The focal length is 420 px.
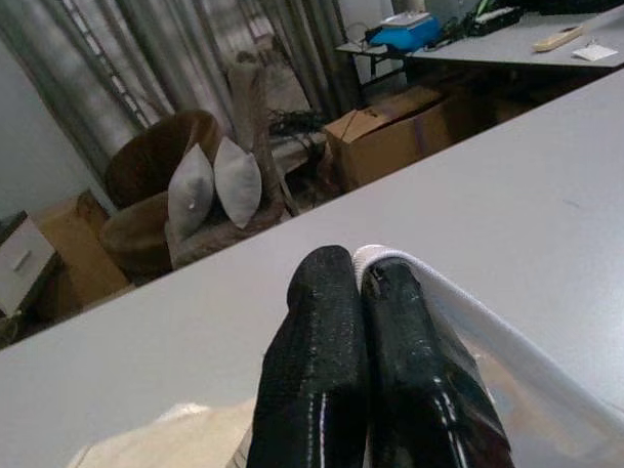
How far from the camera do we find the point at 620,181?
1.643 feet

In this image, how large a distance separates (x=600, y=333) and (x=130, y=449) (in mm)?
431

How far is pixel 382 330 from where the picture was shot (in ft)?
0.22

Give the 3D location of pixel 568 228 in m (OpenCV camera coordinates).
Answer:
(0.294, -0.006, 0.467)

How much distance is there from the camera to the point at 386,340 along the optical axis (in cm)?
6.6

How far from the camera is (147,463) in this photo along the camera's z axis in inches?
14.20

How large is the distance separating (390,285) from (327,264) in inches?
0.59

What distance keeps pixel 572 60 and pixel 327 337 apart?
107.8 centimetres

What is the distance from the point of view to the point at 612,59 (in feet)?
2.70

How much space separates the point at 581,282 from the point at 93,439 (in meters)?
0.54

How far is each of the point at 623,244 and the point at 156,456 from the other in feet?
1.64

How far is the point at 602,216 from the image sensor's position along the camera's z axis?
46.4cm

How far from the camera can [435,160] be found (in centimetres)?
73.5

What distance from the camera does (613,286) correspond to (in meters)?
0.38

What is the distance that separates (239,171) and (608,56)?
3.419 feet

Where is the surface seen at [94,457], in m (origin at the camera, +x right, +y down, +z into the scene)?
(-0.203, 0.208, 0.386)

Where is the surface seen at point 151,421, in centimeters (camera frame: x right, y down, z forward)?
(-17.5, 20.4, 44.9)

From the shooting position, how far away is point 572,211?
0.49m
